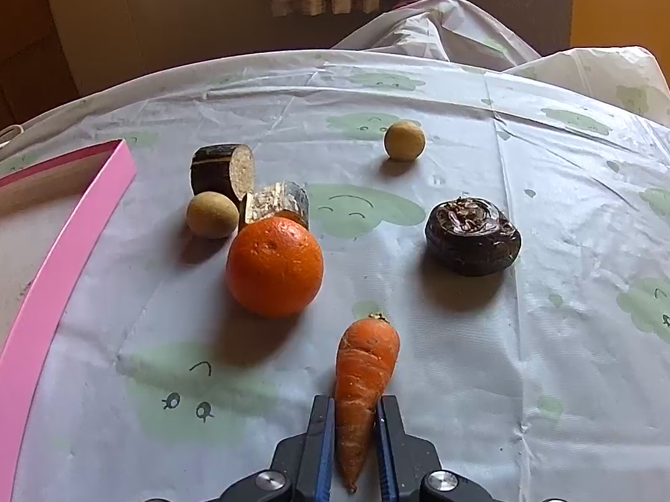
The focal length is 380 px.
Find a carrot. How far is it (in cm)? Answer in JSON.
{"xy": [370, 344], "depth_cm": 13.0}
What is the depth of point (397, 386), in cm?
13.4
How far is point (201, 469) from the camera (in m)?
0.12
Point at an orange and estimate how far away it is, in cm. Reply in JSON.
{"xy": [275, 263], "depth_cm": 13.3}
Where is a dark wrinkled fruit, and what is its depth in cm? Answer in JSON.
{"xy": [472, 238], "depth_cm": 15.0}
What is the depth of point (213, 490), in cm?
11.1
